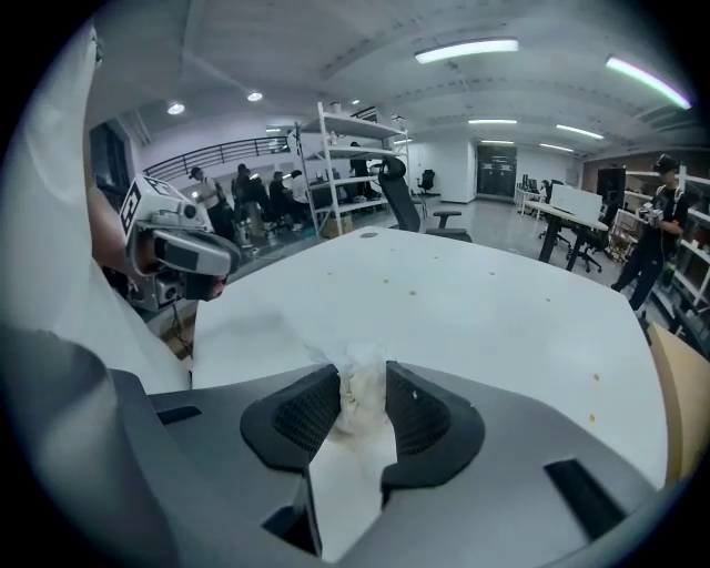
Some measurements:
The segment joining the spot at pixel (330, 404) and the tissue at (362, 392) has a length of 2 centimeters.
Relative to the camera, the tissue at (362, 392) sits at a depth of 10 centimeters.
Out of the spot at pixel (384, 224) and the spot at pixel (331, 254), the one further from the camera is the spot at pixel (384, 224).
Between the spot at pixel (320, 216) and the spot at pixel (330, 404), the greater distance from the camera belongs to the spot at pixel (320, 216).
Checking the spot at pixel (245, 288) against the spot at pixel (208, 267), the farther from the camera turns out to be the spot at pixel (245, 288).
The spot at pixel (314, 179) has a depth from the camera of 211 centimeters.
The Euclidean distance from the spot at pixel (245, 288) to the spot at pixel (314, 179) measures 235 centimeters.
